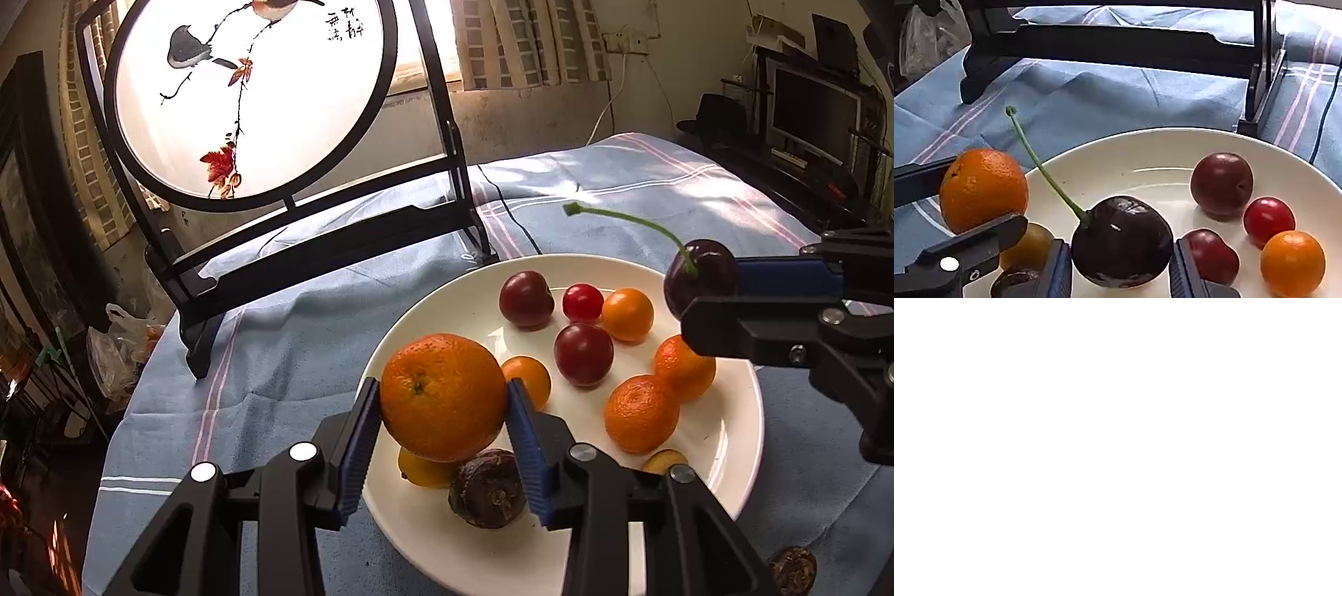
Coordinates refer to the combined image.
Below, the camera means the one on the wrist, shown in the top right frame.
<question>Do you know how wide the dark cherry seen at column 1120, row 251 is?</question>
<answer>Approximately 30 millimeters.</answer>
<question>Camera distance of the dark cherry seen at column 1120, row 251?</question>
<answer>Approximately 116 millimeters.</answer>
